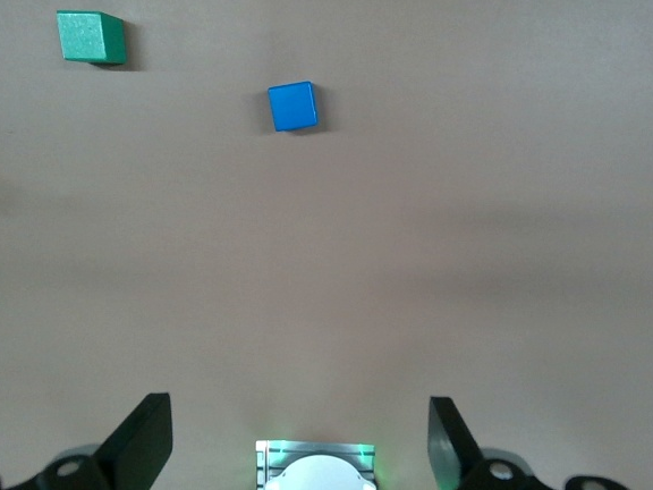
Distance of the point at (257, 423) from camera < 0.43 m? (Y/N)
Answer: N
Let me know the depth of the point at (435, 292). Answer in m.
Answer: around 0.630 m
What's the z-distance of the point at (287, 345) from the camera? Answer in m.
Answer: around 0.660 m
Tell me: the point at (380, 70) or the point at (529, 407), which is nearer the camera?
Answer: the point at (380, 70)
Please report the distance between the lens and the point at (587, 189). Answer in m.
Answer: around 0.579 m
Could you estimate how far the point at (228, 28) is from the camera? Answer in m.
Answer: around 0.524 m
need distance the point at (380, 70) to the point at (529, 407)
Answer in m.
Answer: around 0.563 m
